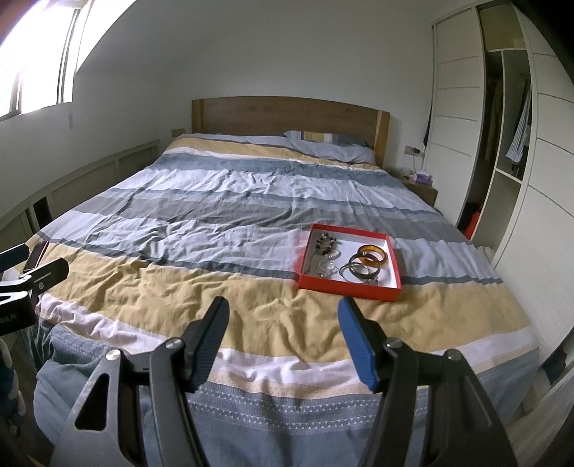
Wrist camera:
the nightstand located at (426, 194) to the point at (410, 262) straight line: 62 inches
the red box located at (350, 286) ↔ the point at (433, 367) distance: 14 inches
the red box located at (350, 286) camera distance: 16 inches
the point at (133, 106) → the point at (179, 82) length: 21 inches
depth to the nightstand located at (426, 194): 65 inches
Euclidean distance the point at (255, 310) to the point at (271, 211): 16 inches
